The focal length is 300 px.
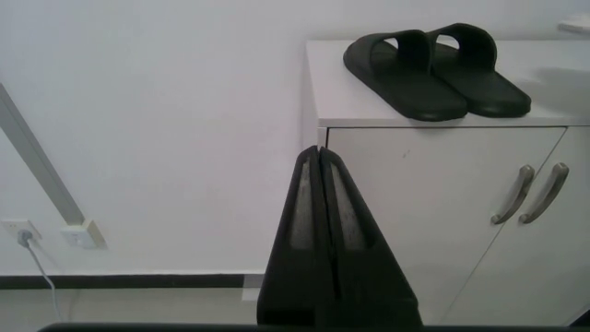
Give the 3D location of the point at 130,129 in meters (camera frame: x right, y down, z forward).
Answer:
(-0.361, -0.087, 0.669)

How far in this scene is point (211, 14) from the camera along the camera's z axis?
54.9cm

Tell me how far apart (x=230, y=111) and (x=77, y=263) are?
29.39 inches

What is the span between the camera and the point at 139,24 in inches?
21.73

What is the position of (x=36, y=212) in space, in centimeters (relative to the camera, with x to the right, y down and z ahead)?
(-69.3, 12.1, 80.7)

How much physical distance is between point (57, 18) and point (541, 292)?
3.453 feet

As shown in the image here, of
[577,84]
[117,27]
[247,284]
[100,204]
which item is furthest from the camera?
[247,284]

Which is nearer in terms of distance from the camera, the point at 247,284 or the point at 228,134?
the point at 228,134

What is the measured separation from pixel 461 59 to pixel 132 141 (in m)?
0.67

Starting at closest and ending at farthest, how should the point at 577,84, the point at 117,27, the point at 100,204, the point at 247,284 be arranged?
the point at 577,84
the point at 117,27
the point at 100,204
the point at 247,284

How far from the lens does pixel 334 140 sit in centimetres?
33.6

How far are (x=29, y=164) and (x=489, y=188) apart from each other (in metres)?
0.92

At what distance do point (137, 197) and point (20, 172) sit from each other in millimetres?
272

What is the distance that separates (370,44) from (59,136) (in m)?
0.70

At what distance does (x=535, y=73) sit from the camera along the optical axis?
1.411ft

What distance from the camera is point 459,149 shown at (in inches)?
14.05

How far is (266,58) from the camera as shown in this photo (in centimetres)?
59.8

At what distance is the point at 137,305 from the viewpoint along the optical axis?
0.98m

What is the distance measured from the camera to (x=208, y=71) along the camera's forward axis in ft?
1.99

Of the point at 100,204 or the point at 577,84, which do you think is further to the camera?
the point at 100,204

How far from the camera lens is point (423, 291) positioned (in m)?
0.56

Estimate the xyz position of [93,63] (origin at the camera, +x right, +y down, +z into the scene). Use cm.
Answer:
(-38.9, -20.6, 58.5)

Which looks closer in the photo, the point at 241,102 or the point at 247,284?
the point at 241,102
